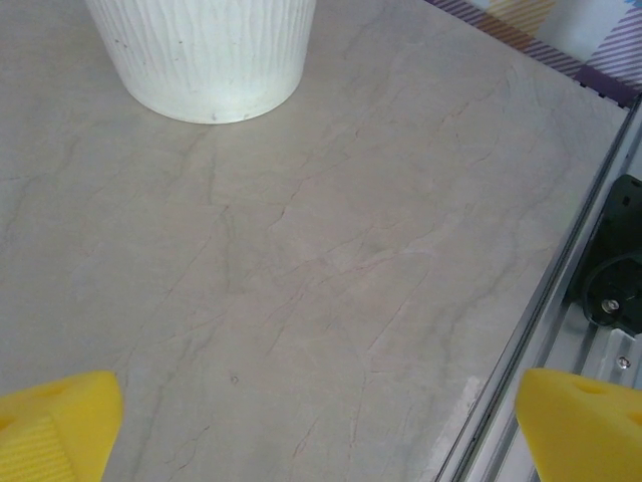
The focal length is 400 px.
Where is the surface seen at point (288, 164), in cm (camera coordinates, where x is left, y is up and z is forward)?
(2.8, 8.2, 41.6)

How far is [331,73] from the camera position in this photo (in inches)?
19.47

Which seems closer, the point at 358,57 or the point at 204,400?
the point at 204,400

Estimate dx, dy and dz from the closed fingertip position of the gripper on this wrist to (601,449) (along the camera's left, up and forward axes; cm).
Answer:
(-4.8, 0.0, -2.6)

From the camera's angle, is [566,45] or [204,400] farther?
[566,45]

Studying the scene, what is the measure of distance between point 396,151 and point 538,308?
0.711ft

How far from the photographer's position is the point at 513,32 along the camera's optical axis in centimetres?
63.2

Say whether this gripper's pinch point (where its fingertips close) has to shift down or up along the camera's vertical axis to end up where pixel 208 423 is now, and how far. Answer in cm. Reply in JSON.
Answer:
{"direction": "down", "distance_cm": 9.8}

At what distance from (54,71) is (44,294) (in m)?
0.28

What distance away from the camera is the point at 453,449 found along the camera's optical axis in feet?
0.98

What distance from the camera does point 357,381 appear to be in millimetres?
316

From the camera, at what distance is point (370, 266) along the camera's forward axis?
368mm

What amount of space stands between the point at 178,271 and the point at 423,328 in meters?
0.22

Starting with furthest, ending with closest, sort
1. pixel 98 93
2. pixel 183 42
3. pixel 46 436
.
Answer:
pixel 98 93
pixel 183 42
pixel 46 436

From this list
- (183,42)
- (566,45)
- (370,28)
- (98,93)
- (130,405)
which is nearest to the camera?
(130,405)

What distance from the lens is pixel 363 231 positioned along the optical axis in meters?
0.39

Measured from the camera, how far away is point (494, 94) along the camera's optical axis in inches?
20.29

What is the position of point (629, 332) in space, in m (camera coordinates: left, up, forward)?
(-0.290, -0.083, 0.359)

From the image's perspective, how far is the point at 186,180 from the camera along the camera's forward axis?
39.0cm

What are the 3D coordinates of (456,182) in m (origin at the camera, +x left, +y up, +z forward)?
(-0.156, 0.066, 0.432)

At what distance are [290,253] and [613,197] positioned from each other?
1.206 ft

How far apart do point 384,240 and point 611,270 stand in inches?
8.75

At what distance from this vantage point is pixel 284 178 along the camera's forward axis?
0.41m

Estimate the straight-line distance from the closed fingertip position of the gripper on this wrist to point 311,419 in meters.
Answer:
0.23

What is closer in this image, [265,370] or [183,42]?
[265,370]

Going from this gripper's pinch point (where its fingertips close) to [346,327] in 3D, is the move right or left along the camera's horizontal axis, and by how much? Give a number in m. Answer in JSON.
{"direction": "right", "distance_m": 0.026}

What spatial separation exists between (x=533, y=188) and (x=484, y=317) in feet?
0.59
